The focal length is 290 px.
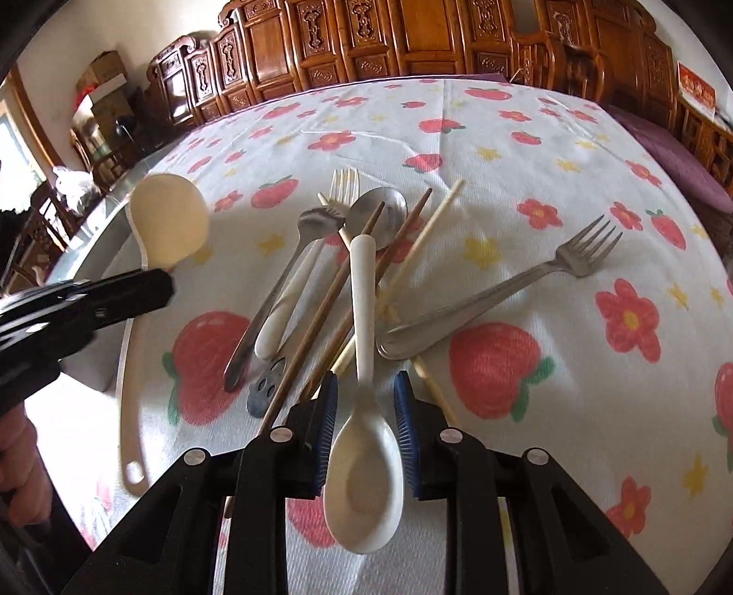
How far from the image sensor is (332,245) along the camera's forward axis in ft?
0.63

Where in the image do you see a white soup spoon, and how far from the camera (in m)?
(363,439), 0.113 m

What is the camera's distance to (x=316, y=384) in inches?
5.33

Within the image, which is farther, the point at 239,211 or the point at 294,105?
the point at 294,105

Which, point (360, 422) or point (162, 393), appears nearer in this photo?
point (360, 422)

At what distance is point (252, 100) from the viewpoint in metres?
1.10

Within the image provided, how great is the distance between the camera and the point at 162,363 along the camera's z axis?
0.537ft

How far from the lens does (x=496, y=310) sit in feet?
0.46

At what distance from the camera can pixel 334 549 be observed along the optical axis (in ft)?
0.29

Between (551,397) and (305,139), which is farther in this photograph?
(305,139)

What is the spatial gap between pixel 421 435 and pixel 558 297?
0.381ft

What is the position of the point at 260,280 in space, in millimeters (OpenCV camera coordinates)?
(-72, -12, 186)

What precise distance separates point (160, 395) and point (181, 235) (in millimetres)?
112

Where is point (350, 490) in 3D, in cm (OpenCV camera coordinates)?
(-0.7, 8.2, 10.3)

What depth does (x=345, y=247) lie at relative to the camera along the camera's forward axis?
0.19m

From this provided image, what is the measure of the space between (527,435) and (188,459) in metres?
0.13

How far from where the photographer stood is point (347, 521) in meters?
0.09

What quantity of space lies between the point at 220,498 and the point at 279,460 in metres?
0.02
